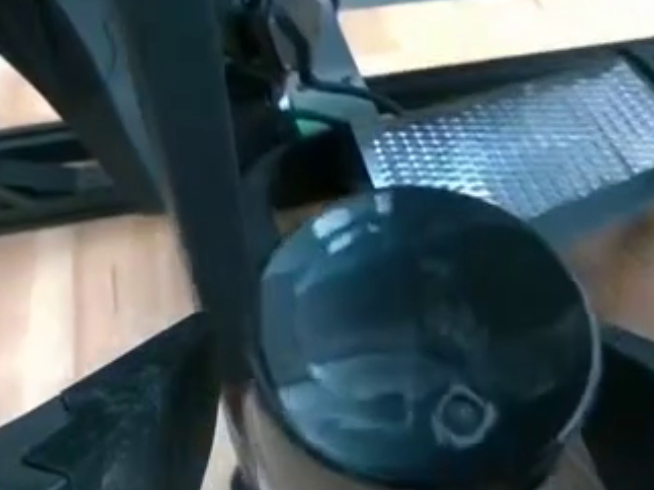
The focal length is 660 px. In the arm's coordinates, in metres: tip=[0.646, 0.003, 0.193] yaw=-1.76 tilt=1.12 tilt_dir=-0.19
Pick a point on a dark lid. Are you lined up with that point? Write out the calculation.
Dark lid: at (343, 268)
Going straight down, the gripper lands at: (397, 338)
Gap right in the picture ≈ -0.009 m
Gap up in the picture ≈ -0.005 m, ignoring height (the point only appears above the landing spot because of the viewpoint)
Picture right, in the arm's axes = (cos(yaw), sin(yaw)) = (cos(-1.76), sin(-1.76)) = (-0.188, -0.982)
Picture up, in the arm's axes = (-sin(yaw), cos(yaw)) = (0.982, -0.188)
Move = gap right * picture right + gap up * picture up = -0.009 * (-0.188, -0.982) + (-0.005) * (0.982, -0.188) = (-0.003, 0.010) m
Target = tip + move = (0.646, 0.003) + (-0.003, 0.010) = (0.643, 0.013) m
Length of the move = sqrt((-0.003)^2 + 0.010^2) = 0.010 m
Lined up (within 0.02 m)? 0.010 < 0.02, so yes
